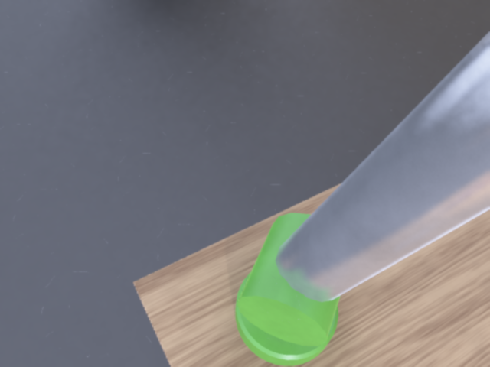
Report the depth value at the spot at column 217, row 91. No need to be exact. 80 inches
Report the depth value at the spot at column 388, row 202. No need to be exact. 10 inches
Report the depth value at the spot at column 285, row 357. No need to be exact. 19 inches
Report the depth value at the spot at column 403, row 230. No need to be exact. 11 inches
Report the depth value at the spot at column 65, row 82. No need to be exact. 79 inches
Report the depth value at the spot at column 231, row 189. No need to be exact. 66 inches
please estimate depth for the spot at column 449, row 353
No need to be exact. 21 inches
